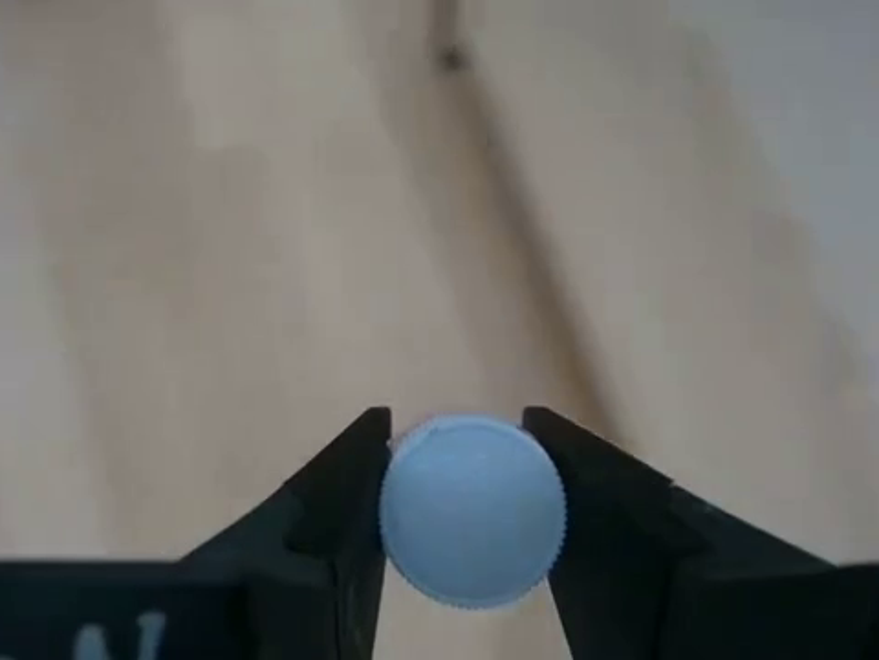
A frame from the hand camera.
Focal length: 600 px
Estimate depth: the white cap.

85mm

would the white cap be more than 40mm across
True or false?

false

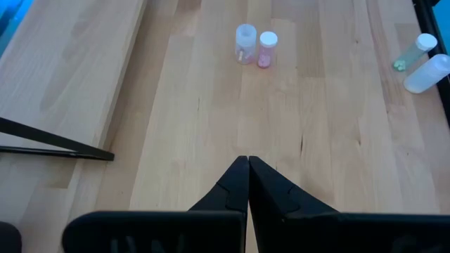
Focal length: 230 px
Estimate depth: the pink bottle.

342mm

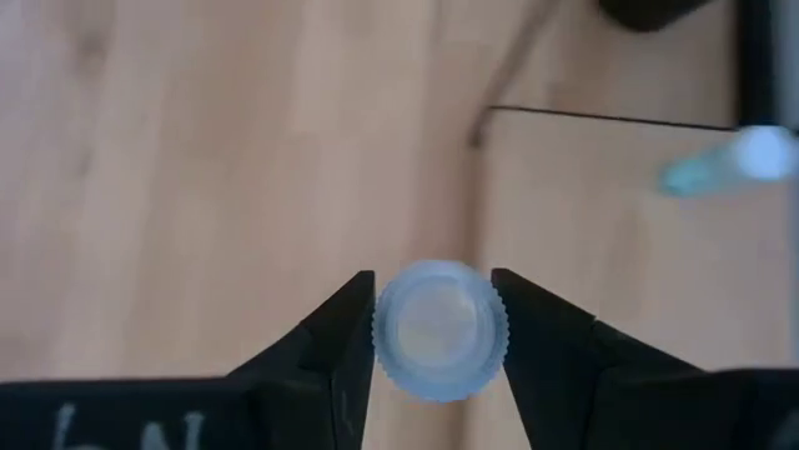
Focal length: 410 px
Estimate depth: the white cap @ (440, 324).

87mm

